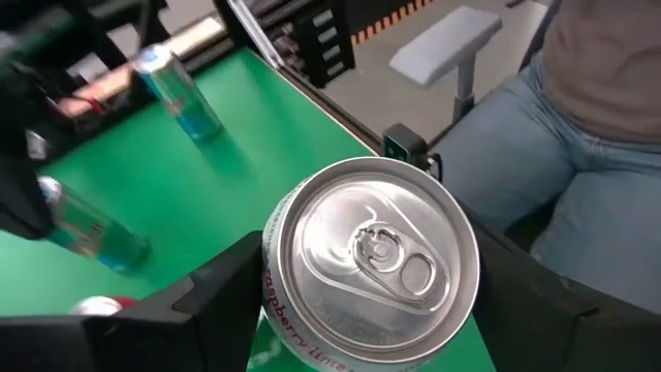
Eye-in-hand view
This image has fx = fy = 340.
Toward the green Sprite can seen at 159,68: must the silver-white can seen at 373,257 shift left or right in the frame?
left
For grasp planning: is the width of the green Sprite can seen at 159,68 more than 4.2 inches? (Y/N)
N
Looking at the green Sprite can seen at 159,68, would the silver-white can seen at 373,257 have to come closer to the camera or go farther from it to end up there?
farther
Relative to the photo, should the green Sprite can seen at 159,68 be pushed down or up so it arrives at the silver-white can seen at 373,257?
down
